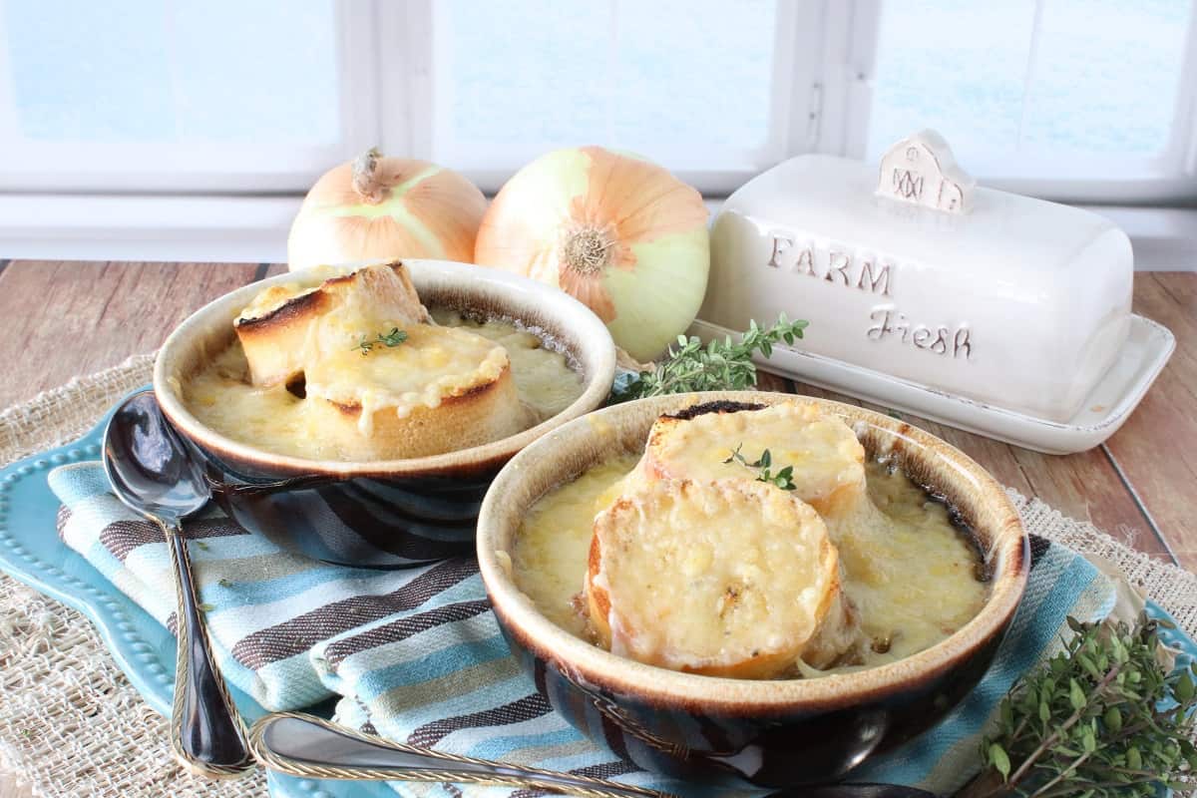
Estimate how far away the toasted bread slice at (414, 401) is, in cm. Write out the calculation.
Opposite edges: (301, 408), (515, 384)
True size ≈ 6.3 cm
Size in pixels = √((515 − 301)² + (408 − 384)²) = 215 px
Focal length ≈ 2850 px
Distance = focal length × true size ÷ size in pixels = 2850 × 6.3 ÷ 215 = 83.5 cm
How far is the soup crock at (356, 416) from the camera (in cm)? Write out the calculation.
Opposite edges: (153, 378), (614, 378)
True size ≈ 13.3 cm
Size in pixels = 614 − 153 = 461 px
Distance = focal length × true size ÷ size in pixels = 2850 × 13.3 ÷ 461 = 82.2 cm
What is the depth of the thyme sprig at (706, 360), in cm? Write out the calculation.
Opposite edges: (617, 375), (802, 338)
True size ≈ 5.9 cm
Size in pixels = √((802 − 617)² + (375 − 338)²) = 189 px
Distance = focal length × true size ÷ size in pixels = 2850 × 5.9 ÷ 189 = 89.0 cm
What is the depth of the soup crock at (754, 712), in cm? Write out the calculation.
Opposite edges: (477, 560), (1032, 560)
True size ≈ 14.6 cm
Size in pixels = 1032 − 477 = 555 px
Distance = focal length × true size ÷ size in pixels = 2850 × 14.6 ÷ 555 = 75.0 cm
